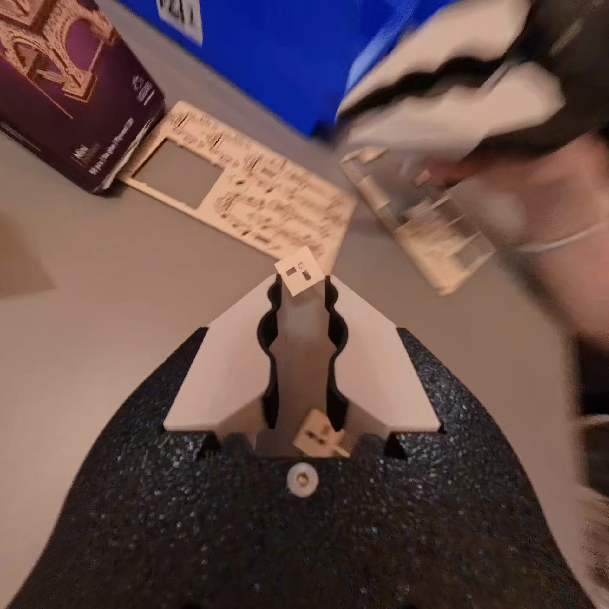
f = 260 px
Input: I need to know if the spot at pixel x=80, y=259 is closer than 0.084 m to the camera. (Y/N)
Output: N
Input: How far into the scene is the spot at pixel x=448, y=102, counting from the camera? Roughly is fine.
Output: 0.12 m
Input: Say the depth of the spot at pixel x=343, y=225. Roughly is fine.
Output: 0.23 m
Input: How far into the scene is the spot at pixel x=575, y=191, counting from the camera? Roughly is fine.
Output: 0.19 m
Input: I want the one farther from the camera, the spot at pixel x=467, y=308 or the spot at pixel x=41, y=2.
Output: The spot at pixel x=467, y=308
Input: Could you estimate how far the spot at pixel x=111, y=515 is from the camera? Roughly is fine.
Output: 0.05 m
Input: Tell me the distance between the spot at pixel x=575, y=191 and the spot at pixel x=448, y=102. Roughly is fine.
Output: 0.16 m
